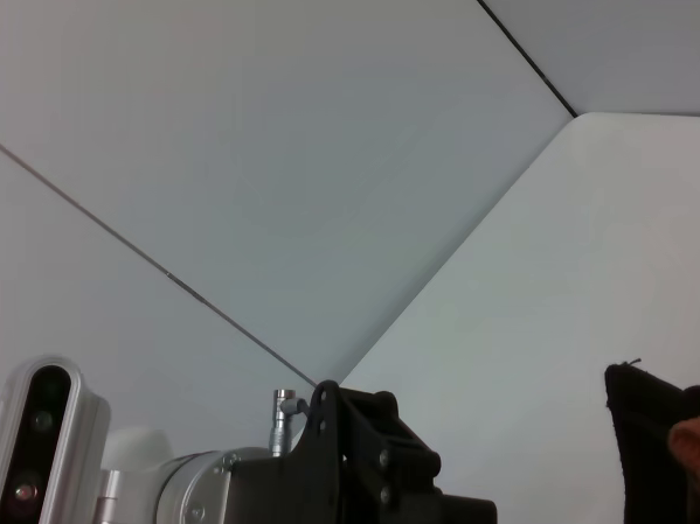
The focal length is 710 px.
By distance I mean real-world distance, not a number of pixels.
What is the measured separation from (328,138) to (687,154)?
0.33 meters

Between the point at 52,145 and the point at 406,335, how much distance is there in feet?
1.25

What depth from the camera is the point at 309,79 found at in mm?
687

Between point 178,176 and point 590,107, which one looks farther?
point 590,107

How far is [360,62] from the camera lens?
2.301 feet

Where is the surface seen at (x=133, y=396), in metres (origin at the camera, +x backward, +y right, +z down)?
(-0.702, -0.213, 0.133)

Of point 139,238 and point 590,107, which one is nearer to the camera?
point 139,238

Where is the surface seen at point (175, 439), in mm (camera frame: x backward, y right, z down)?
(-728, -178, 182)

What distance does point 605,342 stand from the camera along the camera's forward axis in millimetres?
529

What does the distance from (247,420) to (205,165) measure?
273mm

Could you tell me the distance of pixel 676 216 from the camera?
564 millimetres

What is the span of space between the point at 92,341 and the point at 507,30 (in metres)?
0.52

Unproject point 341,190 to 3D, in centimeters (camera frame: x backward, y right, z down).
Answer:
(-72.6, -0.8, -7.3)

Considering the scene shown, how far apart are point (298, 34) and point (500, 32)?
219 millimetres

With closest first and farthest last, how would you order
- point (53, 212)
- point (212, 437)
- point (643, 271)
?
1. point (643, 271)
2. point (53, 212)
3. point (212, 437)

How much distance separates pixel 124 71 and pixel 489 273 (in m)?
0.39

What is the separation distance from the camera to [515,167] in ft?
2.59

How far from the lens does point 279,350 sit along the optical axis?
0.74m

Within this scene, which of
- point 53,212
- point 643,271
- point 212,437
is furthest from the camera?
point 212,437

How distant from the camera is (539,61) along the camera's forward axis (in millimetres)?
751

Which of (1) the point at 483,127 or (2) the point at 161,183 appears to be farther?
(1) the point at 483,127

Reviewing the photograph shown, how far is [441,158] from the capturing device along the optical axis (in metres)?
0.76

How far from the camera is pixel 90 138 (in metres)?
0.63
